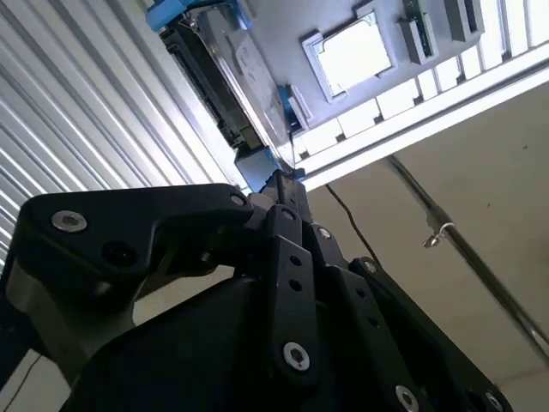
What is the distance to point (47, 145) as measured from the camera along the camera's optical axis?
0.332 meters

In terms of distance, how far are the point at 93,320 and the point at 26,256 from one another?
0.72 inches

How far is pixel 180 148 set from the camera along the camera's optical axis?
33.8cm

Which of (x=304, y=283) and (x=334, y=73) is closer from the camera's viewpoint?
(x=304, y=283)

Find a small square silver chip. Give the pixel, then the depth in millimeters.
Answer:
(352, 51), 275 millimeters

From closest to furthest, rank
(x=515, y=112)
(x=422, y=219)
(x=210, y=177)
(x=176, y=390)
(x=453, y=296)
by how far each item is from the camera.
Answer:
(x=176, y=390) < (x=210, y=177) < (x=515, y=112) < (x=422, y=219) < (x=453, y=296)

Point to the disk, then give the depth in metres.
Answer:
(224, 81), 0.157 metres

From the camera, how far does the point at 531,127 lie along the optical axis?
46.91 inches

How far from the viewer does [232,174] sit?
355 millimetres

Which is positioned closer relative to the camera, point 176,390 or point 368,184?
point 176,390

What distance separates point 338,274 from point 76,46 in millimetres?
306

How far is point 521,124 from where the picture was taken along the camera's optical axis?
3.887 ft

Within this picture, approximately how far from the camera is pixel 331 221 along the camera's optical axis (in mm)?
1364

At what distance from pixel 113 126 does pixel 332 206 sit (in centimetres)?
108.0

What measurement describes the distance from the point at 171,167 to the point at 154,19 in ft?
0.755

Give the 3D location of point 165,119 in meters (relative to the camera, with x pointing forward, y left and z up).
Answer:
(0.322, 0.102, 0.080)

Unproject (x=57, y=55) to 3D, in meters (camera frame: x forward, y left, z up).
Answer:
(0.289, 0.185, 0.128)

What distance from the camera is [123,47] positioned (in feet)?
0.942

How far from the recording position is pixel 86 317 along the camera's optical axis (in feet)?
0.220
